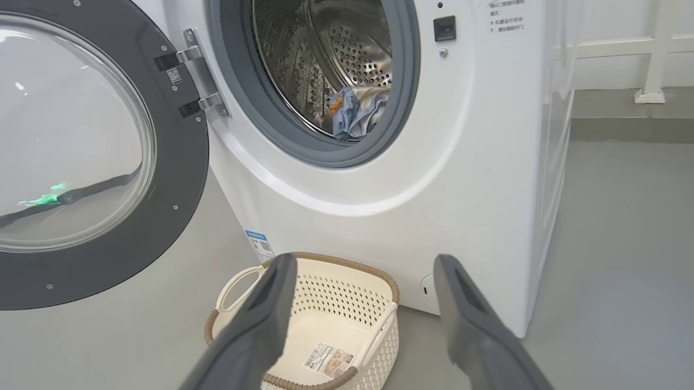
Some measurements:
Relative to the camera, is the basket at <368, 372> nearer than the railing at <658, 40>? yes
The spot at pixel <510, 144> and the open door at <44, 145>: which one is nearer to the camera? spot at pixel <510, 144>
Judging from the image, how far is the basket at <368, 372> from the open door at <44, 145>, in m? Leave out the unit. 0.488
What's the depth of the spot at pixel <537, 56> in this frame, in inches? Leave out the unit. 11.5
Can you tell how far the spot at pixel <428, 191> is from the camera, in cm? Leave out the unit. 42.9
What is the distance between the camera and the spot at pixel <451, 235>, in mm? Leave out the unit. 449
